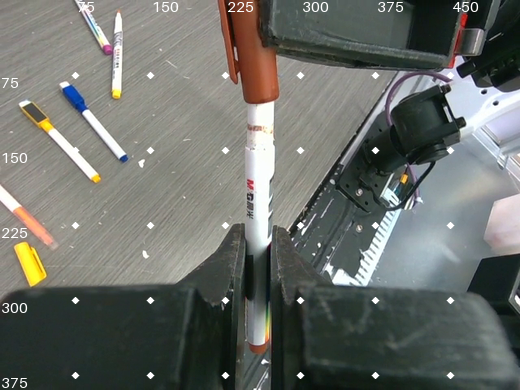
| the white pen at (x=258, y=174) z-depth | 104 millimetres |
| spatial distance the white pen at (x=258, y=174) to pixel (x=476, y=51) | 101 millimetres |
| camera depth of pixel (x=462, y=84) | 382 millimetres |
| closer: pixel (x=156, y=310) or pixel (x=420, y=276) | pixel (x=156, y=310) |
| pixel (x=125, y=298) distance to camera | 34 millimetres |
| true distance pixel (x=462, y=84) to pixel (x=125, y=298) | 458 millimetres |
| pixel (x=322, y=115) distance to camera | 514 millimetres |
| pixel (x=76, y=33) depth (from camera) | 389 millimetres |
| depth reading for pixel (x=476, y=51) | 124 millimetres |
